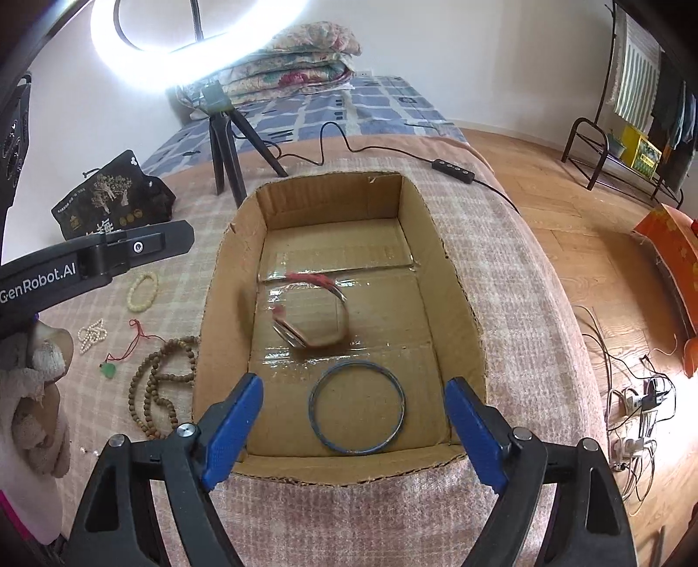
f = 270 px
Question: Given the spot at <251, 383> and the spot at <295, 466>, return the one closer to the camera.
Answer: the spot at <251, 383>

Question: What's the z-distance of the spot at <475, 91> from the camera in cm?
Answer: ~109.4 cm

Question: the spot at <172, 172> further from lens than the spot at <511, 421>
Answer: yes

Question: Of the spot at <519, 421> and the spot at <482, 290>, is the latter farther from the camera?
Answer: yes

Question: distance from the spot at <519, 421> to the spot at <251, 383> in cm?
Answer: ~20.2 cm

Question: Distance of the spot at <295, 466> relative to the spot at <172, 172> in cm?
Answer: ~67.8 cm

